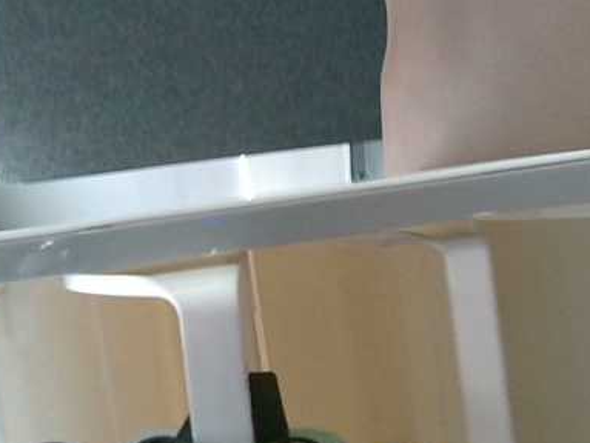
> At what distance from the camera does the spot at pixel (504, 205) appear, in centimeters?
14.8
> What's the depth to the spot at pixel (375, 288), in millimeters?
213
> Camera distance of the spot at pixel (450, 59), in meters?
0.393
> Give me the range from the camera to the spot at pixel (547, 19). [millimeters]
270
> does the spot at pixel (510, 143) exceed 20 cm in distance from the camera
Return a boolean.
True
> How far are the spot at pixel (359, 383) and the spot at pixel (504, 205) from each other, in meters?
0.124
